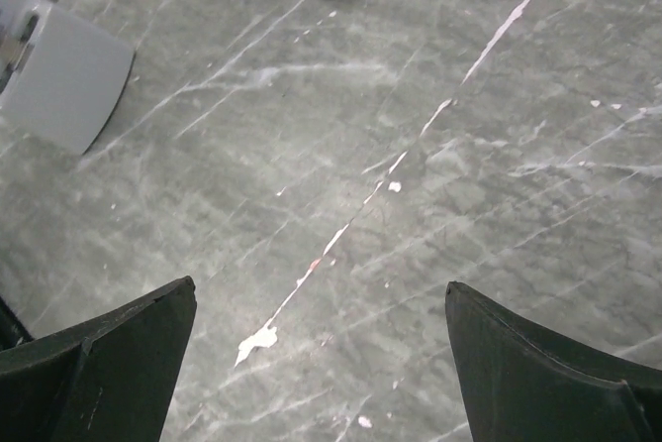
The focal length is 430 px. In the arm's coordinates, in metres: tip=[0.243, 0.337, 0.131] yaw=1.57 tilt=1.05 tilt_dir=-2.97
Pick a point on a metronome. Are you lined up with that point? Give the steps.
Metronome: at (41, 59)
Spot straight below the gripper: (379, 295)
Gap right in the picture ≈ -0.205 m
Gap up in the picture ≈ 0.148 m
Picture right, in the arm's axes = (cos(yaw), sin(yaw)) = (cos(1.57), sin(1.57)) = (0.001, 1.000)
Picture up, in the arm's axes = (-sin(yaw), cos(yaw)) = (-1.000, 0.001)
Move = gap right × picture right + gap up × picture up = -0.205 × (0.001, 1.000) + 0.148 × (-1.000, 0.001) = (-0.148, -0.205) m
New position = tip + move = (0.243, 0.337) + (-0.148, -0.205) = (0.095, 0.132) m
Length of the move = √((-0.148)² + (-0.205)²) = 0.253 m
Lined up (within 0.02 m)? 0.253 ≥ 0.02, so no
